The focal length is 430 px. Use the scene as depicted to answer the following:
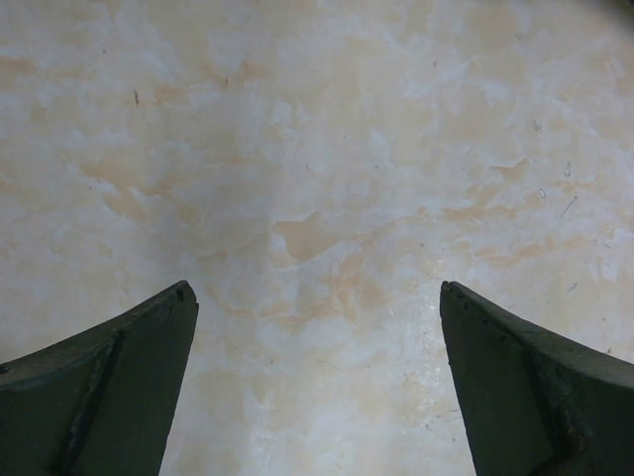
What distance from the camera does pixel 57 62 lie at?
257mm

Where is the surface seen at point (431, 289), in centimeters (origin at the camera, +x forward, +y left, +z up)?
(28.4, -7.6, -3.4)

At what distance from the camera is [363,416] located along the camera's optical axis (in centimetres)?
27.9

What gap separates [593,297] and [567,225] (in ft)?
0.18

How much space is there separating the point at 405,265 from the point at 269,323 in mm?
96

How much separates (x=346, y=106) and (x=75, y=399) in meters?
0.24

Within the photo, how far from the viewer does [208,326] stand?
0.27m

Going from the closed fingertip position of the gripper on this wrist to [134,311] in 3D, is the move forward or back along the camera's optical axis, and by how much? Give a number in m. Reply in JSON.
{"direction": "back", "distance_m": 0.037}

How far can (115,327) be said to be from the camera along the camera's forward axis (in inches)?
3.94

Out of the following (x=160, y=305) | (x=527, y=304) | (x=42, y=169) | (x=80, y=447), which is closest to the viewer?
(x=80, y=447)

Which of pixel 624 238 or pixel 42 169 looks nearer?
pixel 42 169

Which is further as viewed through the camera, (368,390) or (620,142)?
(620,142)

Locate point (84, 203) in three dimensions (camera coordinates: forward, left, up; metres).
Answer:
(0.259, 0.141, 0.021)

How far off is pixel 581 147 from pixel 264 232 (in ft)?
0.75

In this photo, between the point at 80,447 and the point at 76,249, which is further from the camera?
the point at 76,249

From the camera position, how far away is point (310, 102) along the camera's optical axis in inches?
10.80

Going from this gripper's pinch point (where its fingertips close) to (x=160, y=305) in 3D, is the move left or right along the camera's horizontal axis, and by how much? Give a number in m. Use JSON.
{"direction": "left", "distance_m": 0.043}

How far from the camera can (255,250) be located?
10.65 inches

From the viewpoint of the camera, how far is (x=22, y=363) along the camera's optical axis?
7.9 centimetres

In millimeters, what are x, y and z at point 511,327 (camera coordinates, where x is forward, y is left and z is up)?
(102, -46, -21)

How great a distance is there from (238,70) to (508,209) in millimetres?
201

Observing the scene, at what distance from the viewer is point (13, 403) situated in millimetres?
60

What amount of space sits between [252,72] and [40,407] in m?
0.24

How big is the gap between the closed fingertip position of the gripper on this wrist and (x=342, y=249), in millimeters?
129

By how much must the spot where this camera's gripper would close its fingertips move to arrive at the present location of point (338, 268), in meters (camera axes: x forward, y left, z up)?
(0.127, -0.014, 0.000)

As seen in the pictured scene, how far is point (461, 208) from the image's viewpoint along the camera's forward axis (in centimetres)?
28.6

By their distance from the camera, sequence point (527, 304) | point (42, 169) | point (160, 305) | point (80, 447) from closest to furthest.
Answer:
1. point (80, 447)
2. point (160, 305)
3. point (42, 169)
4. point (527, 304)
